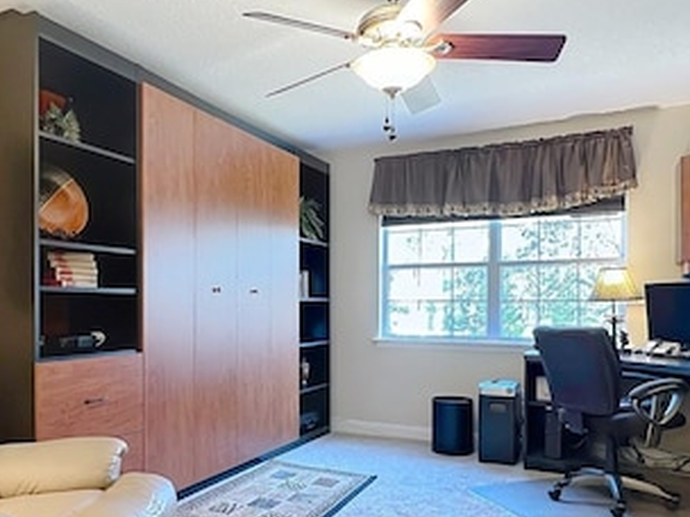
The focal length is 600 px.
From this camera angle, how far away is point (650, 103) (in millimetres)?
4286

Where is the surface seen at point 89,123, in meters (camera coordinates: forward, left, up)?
(3.21, 1.40, 0.72)

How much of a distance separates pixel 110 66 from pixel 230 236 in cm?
123

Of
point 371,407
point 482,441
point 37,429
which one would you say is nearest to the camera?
point 37,429

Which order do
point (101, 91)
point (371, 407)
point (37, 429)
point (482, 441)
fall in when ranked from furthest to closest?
1. point (371, 407)
2. point (482, 441)
3. point (101, 91)
4. point (37, 429)

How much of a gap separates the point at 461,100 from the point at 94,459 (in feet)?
10.2

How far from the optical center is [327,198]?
535 centimetres

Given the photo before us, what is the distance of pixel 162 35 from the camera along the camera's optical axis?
2917 millimetres

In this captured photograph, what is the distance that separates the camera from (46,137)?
2631 millimetres

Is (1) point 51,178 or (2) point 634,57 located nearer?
(1) point 51,178

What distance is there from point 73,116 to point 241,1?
1040 millimetres

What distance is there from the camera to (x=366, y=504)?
323 cm

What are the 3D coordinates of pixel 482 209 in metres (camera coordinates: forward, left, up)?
(4.70, -1.00, 0.34)

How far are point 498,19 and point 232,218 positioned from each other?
1.86 meters

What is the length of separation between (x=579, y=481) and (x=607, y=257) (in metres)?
1.63

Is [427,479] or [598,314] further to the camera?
[598,314]

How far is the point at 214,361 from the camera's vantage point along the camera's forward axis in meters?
3.58

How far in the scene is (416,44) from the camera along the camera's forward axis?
8.02ft

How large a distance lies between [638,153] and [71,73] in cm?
365

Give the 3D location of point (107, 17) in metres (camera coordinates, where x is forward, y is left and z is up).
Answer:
(2.72, 1.09, 1.08)

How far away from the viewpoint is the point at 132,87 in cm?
316

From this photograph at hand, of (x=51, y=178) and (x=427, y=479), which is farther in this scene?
(x=427, y=479)

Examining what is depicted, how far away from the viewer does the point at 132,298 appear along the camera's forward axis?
3088mm
